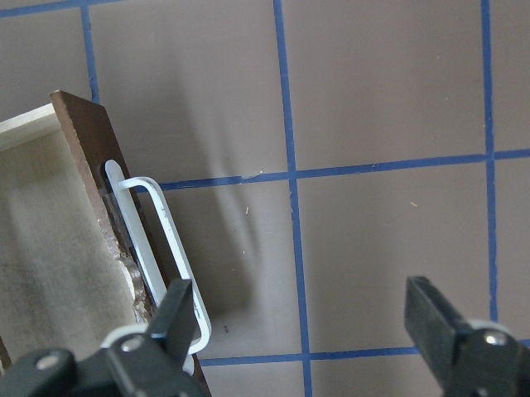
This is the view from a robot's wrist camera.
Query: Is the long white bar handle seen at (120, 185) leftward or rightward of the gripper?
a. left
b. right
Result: a. left
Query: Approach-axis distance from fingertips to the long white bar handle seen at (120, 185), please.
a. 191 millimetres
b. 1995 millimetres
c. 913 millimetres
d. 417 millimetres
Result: a. 191 millimetres
